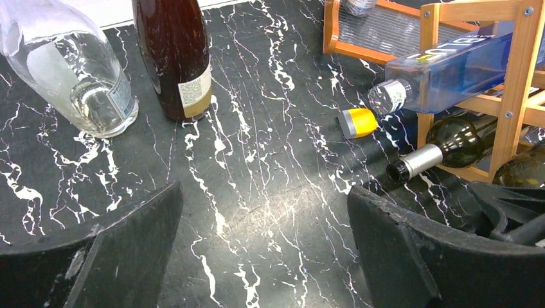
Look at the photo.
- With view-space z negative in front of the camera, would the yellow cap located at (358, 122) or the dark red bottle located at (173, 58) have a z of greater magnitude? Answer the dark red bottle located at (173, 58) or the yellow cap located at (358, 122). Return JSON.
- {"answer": "the yellow cap"}
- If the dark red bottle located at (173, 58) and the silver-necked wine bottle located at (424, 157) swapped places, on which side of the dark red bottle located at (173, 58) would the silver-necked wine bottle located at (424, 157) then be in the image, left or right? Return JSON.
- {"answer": "left"}
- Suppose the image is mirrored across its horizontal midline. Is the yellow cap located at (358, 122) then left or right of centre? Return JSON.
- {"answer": "right"}
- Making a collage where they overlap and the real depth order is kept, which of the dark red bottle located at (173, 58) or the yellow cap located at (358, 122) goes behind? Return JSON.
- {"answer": "the yellow cap"}
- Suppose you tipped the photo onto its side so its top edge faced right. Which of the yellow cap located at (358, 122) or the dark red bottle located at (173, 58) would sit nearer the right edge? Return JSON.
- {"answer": "the dark red bottle"}
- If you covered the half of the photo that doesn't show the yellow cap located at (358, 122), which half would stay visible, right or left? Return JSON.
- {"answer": "right"}
